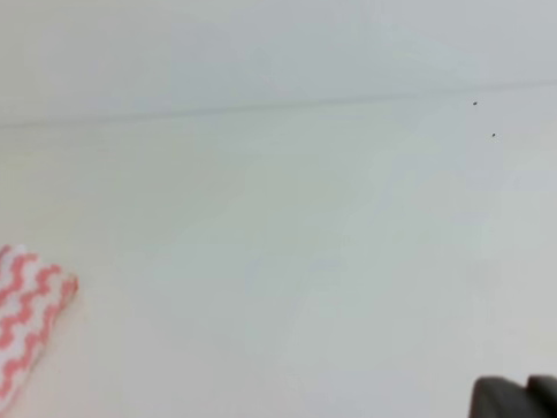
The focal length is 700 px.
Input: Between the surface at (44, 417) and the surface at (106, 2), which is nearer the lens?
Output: The surface at (44, 417)
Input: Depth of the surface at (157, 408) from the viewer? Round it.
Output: Roughly 13 inches
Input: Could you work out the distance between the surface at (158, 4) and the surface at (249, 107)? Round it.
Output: Roughly 4 inches
